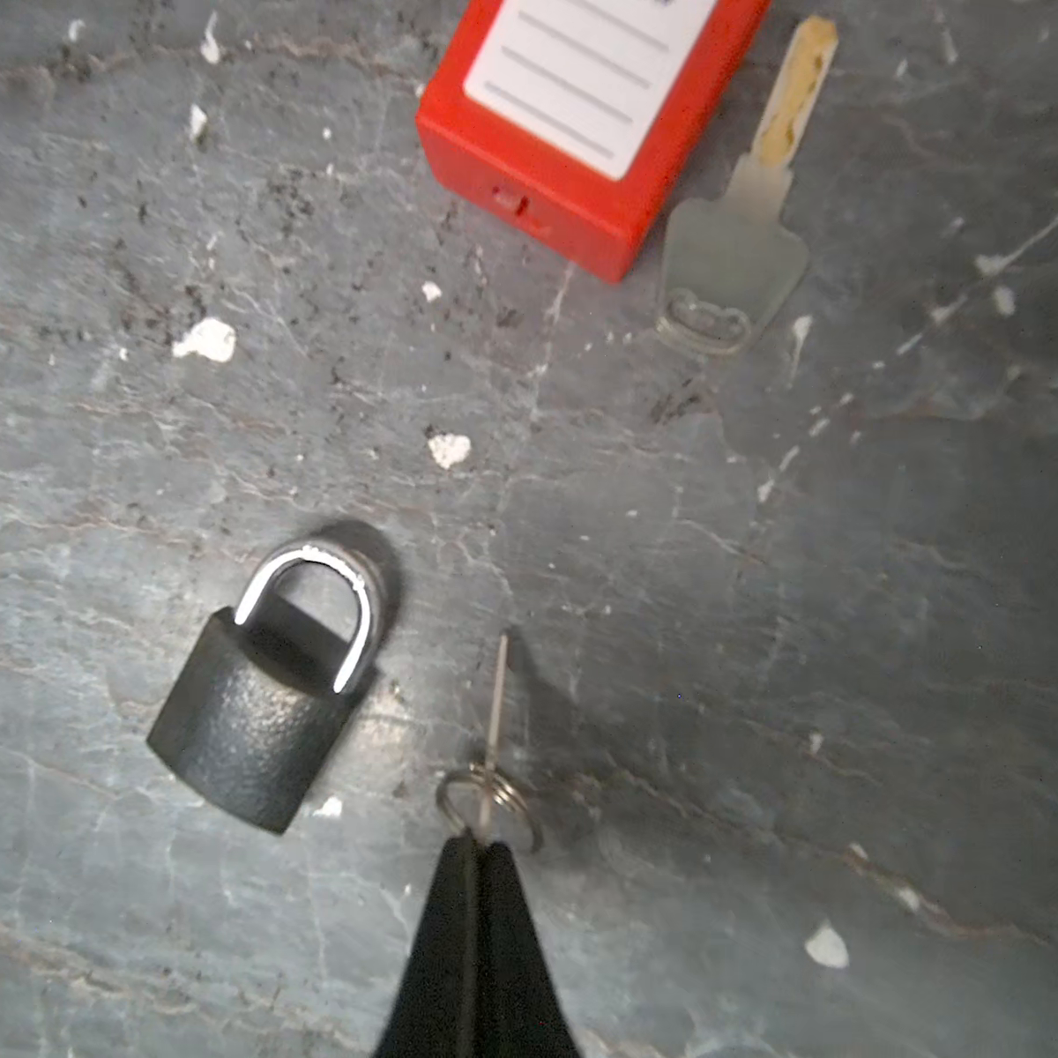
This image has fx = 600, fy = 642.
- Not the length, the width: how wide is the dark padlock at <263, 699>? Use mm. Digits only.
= 31
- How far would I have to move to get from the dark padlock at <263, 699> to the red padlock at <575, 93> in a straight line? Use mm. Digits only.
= 105
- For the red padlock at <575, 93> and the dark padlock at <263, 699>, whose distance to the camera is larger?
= dark padlock
